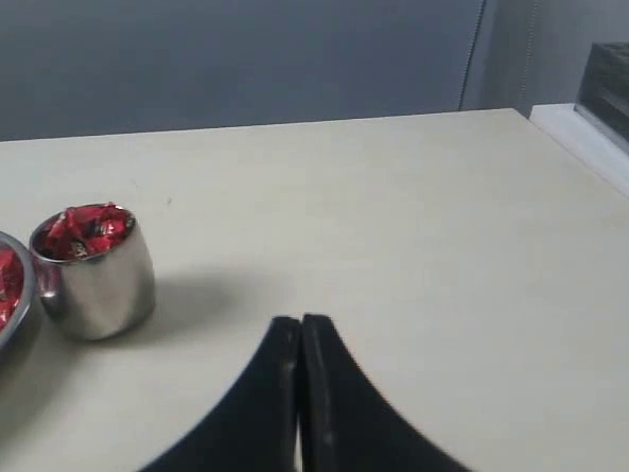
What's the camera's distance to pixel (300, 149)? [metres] 0.614 metres.
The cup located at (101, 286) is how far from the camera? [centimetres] 33.3 centimetres.
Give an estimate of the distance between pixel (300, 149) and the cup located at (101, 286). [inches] 13.1 inches.
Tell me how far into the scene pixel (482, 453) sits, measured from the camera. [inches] 12.0 inches.
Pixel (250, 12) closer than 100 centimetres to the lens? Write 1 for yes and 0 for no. 1
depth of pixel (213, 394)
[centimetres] 33.5 centimetres.
